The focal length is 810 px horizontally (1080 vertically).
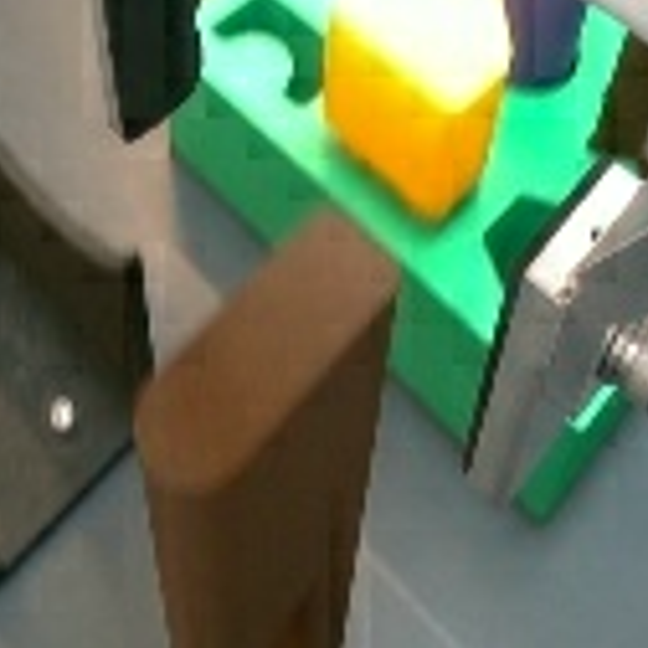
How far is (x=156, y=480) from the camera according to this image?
0.144m

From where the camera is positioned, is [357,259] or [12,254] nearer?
[357,259]

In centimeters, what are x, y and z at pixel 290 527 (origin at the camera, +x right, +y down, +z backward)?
(-0.8, 3.5, -18.2)

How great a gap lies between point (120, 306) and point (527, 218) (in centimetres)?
16.9

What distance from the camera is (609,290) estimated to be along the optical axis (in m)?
0.102

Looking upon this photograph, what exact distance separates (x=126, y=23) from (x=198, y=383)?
0.173ft

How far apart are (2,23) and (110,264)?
233 mm

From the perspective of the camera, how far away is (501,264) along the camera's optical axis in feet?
1.152

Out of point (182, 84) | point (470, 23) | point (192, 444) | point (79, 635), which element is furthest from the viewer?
point (470, 23)

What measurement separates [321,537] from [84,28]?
0.328 metres

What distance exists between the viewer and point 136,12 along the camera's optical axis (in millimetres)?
153

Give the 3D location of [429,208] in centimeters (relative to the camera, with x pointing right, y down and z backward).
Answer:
(3.9, -3.2, -31.1)

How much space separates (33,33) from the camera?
450mm

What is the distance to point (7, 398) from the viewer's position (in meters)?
0.320

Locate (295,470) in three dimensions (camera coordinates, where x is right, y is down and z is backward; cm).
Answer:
(-0.6, 2.3, -16.8)

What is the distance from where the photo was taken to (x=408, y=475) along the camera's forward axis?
0.325 m

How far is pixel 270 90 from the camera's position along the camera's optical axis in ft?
1.174

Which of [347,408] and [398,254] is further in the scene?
[398,254]

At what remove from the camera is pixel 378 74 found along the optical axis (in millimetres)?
300

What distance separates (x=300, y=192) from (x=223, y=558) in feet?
0.653

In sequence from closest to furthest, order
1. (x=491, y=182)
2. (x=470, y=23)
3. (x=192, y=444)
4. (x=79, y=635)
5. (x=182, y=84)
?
1. (x=192, y=444)
2. (x=182, y=84)
3. (x=79, y=635)
4. (x=470, y=23)
5. (x=491, y=182)

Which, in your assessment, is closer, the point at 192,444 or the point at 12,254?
the point at 192,444

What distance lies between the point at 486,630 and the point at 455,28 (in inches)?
6.50
